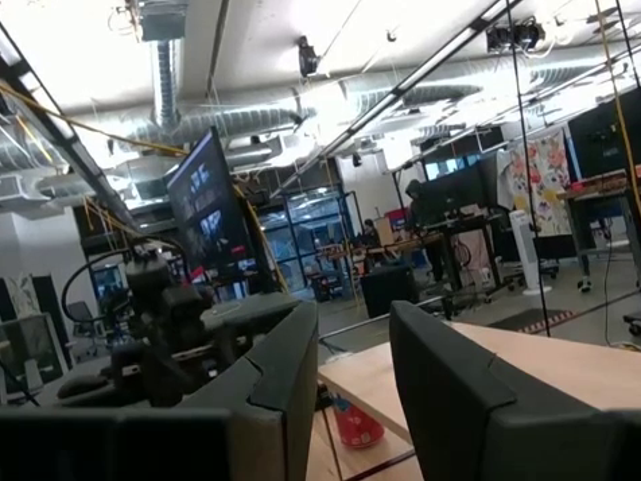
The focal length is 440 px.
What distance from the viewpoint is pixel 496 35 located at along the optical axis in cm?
451.2

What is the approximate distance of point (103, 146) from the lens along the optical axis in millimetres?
4340

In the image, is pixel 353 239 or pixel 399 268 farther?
pixel 353 239

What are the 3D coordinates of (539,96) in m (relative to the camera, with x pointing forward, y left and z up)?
(5.381, -2.694, 1.773)

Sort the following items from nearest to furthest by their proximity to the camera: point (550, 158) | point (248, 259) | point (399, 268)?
point (248, 259) < point (399, 268) < point (550, 158)

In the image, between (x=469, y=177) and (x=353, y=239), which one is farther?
(x=353, y=239)

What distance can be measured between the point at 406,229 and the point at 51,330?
378.0 centimetres

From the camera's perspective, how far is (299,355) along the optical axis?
0.07 meters

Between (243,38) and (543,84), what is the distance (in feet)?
12.29

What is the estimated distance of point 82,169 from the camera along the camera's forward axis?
3594mm

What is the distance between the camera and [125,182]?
4901 mm

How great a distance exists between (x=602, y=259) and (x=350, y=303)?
105.56 inches

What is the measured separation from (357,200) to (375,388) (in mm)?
5098

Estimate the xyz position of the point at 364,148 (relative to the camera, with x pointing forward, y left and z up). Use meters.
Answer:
(5.484, -0.546, 1.143)

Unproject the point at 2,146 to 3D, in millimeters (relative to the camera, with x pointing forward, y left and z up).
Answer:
(3989, 2943, 871)

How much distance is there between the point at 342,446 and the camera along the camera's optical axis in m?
0.62

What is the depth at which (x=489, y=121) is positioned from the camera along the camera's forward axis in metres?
5.45

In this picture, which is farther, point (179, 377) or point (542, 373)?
point (179, 377)

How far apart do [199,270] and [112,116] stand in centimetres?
325.0

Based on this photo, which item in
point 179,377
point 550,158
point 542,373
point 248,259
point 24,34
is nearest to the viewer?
point 542,373

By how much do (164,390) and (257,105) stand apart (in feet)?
14.54

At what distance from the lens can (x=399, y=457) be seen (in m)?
0.56

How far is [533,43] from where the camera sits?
4.57 metres
